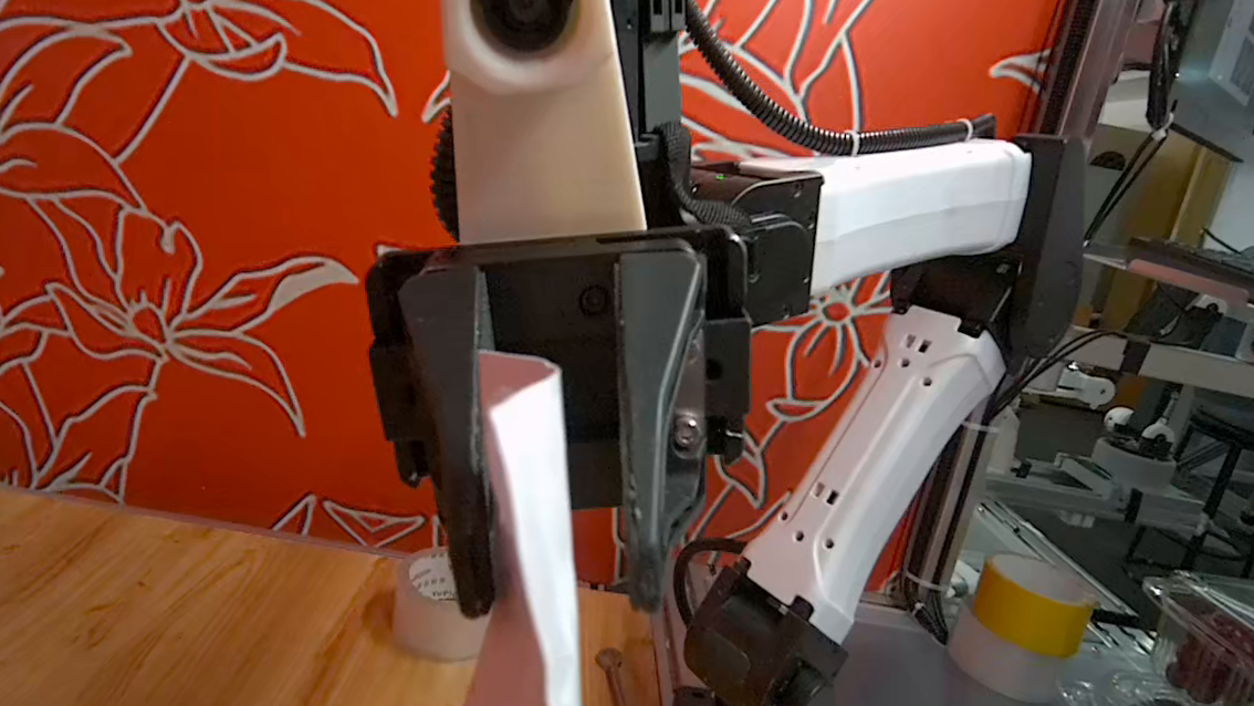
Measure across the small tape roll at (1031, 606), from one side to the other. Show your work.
Physical size ≈ 7.2 cm
Edges: (1019, 645), (1047, 562)
Size in the image = sqrt((1047 - 1019)^2 + (645 - 562)^2) = 88 px
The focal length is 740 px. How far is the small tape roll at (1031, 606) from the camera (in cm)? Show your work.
Distance from the camera = focal length * physical size / size in the image = 740 * 7.2 / 88 = 60.5 cm
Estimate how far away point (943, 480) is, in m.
0.711
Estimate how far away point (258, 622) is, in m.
0.581
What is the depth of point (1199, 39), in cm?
56.2
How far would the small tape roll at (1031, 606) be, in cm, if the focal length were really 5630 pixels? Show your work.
Distance from the camera = focal length * physical size / size in the image = 5630 * 7.2 / 88 = 460.6 cm
